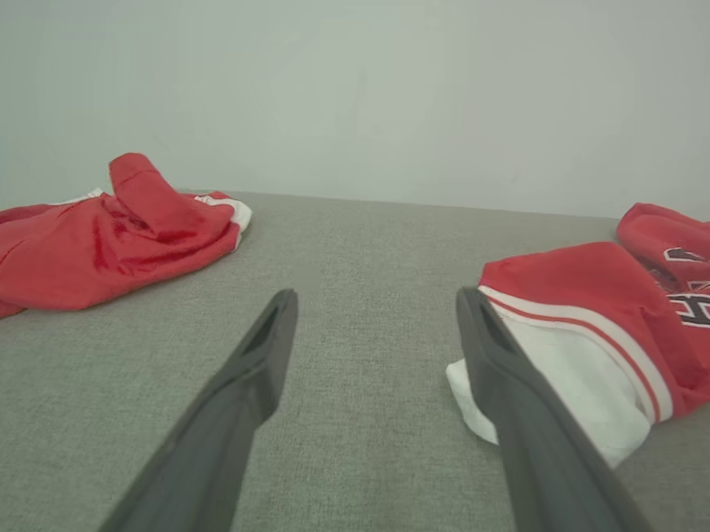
- camera range to the surface at (663, 188): 26 inches
- depth reading for the surface at (681, 406): 8 inches
- straight-line distance the surface at (663, 188) to the surface at (100, 201): 32 inches
- depth of the surface at (432, 248): 15 inches
- the surface at (100, 201) or the surface at (373, 411) nearer camera: The surface at (373, 411)
- closest to lens, the surface at (179, 379) or the surface at (15, 122): The surface at (179, 379)
